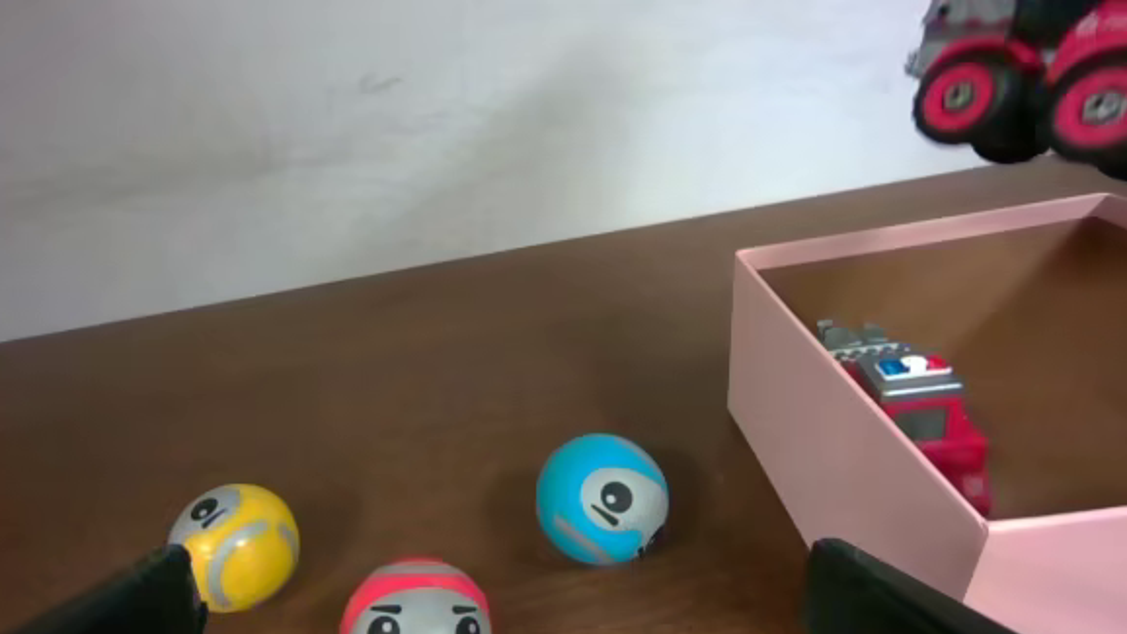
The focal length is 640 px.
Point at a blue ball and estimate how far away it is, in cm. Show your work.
Pixel: (603, 494)
Endpoints: (537, 500), (667, 500)
Apparent size = 667 - 537 = 130 px
Actual size ≈ 5.6 cm
Depth = focal length × actual size / apparent size = 640 × 5.6 / 130 = 27.6 cm
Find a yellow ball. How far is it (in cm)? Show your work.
Pixel: (234, 527)
Endpoints: (209, 493), (270, 595)
Apparent size = √((270 - 209)² + (595 - 493)²) = 119 px
Actual size ≈ 5.4 cm
Depth = focal length × actual size / apparent size = 640 × 5.4 / 119 = 29.0 cm
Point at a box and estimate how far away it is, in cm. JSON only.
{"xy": [987, 285], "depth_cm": 33.3}
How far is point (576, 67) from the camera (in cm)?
53.8
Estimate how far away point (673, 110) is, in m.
0.563
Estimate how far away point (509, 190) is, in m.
0.587
